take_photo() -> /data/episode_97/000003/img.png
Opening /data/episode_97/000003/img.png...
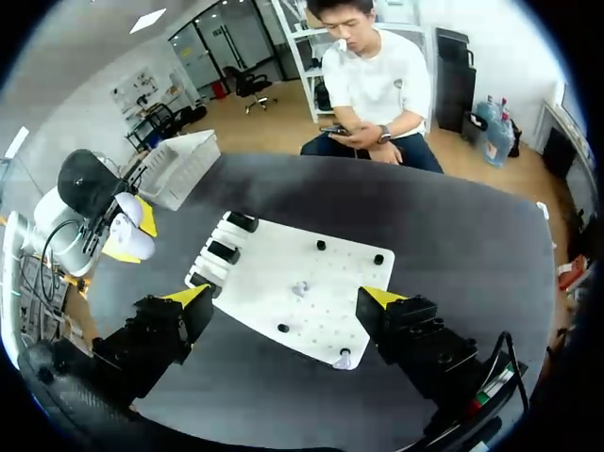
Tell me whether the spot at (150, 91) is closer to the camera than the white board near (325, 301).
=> nope
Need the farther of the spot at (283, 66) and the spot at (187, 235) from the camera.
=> the spot at (283, 66)
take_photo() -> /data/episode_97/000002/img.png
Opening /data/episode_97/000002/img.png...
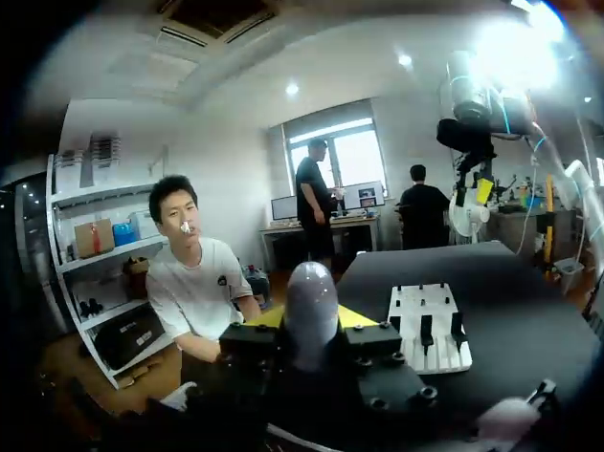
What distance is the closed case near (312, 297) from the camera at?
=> about 8.6 cm
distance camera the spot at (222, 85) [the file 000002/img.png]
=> about 185.0 cm
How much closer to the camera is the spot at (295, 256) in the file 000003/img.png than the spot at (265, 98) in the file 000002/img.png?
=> 207.8 cm
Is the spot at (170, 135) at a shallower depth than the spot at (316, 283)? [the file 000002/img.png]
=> nope
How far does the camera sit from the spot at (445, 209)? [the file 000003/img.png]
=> about 24.5 cm
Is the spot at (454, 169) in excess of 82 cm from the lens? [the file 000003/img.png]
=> yep
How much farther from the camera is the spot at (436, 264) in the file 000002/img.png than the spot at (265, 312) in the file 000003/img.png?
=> 32.9 cm
